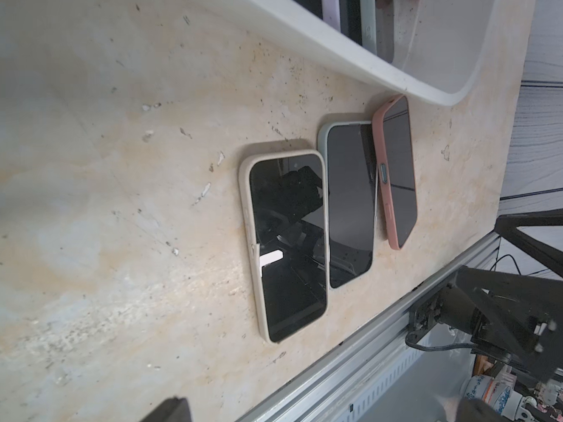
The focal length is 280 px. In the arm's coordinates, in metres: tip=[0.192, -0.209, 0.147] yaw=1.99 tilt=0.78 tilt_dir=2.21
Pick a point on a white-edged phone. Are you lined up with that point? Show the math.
White-edged phone: at (283, 188)
Where the gripper would land, going straight down: (173, 279)
Offset right in the picture ≈ 0.084 m
Offset up in the picture ≈ 0.048 m
Picture right, in the arm's axes = (cos(yaw), sin(yaw)) = (cos(1.99), sin(1.99)) = (-0.407, 0.913)
Picture up, in the arm's axes = (-sin(yaw), cos(yaw)) = (-0.913, -0.407)
Move = offset right × picture right + offset up × picture up = 0.084 × (-0.407, 0.913) + 0.048 × (-0.913, -0.407) = (-0.078, 0.057) m
Target = tip + move = (0.192, -0.209) + (-0.078, 0.057) = (0.114, -0.152) m
Length of the move = √((-0.078)² + 0.057²) = 0.097 m
Lined up (within 0.02 m)? 0.097 ≥ 0.02, so no
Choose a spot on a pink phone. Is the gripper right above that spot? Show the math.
Pink phone: at (390, 119)
Where the gripper would land, going straight down: (173, 279)
Offset right in the picture ≈ 0.219 m
Offset up in the picture ≈ 0.099 m
Picture right, in the arm's axes = (cos(yaw), sin(yaw)) = (cos(1.99), sin(1.99)) = (-0.407, 0.913)
Picture up, in the arm's axes = (-sin(yaw), cos(yaw)) = (-0.913, -0.407)
Move = offset right × picture right + offset up × picture up = 0.219 × (-0.407, 0.913) + 0.099 × (-0.913, -0.407) = (-0.180, 0.160) m
Target = tip + move = (0.192, -0.209) + (-0.180, 0.160) = (0.012, -0.049) m
Length of the move = √((-0.180)² + 0.160²) = 0.241 m
Lined up (within 0.02 m)? 0.241 ≥ 0.02, so no
